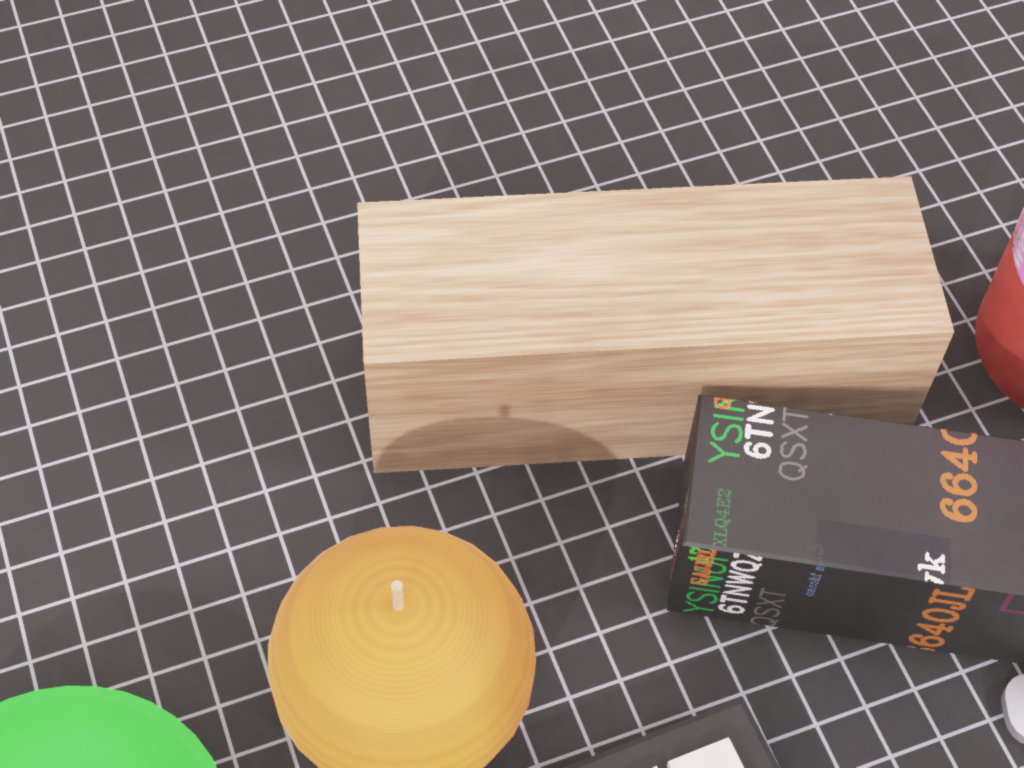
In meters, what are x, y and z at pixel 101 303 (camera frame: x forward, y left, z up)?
(0.481, 0.120, 0.023)

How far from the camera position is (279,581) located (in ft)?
1.422

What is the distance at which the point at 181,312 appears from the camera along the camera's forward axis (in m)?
0.480

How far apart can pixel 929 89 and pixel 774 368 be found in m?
0.159

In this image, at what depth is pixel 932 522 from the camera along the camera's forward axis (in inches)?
15.91

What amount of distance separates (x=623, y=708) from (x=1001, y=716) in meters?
0.096

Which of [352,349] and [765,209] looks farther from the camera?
[352,349]

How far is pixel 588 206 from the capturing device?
43.6cm

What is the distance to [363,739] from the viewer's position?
0.363 m

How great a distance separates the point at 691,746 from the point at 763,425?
8.2 centimetres

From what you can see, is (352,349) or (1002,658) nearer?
(1002,658)

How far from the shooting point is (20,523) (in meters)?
0.441

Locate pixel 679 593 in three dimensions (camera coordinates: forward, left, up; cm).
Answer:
(42.1, -4.3, -5.3)

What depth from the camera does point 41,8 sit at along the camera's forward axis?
0.545 m

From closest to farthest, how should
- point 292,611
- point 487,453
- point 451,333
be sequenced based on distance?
point 292,611 → point 451,333 → point 487,453

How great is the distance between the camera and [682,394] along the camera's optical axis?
1.414ft

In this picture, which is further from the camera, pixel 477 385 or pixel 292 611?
pixel 477 385

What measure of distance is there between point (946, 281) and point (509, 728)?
205mm

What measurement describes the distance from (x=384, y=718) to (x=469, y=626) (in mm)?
27

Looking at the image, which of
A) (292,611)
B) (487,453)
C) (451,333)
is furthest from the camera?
(487,453)

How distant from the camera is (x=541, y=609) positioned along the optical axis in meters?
0.431

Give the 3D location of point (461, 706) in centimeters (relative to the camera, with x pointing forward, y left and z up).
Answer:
(36.4, 1.1, -7.1)

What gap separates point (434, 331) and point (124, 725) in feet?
0.398
